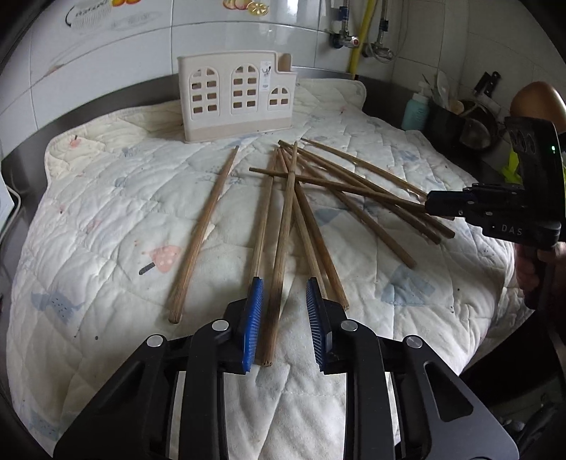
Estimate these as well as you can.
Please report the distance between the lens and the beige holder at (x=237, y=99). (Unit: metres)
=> about 0.285 m
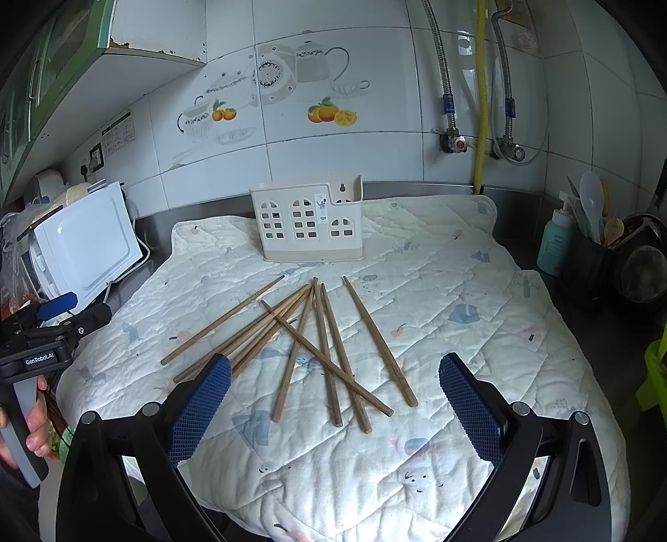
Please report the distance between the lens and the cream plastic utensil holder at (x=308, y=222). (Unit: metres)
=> about 0.429 m
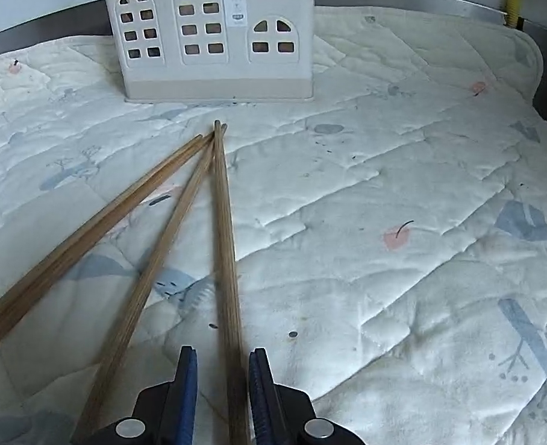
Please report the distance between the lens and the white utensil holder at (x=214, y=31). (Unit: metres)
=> about 0.296 m
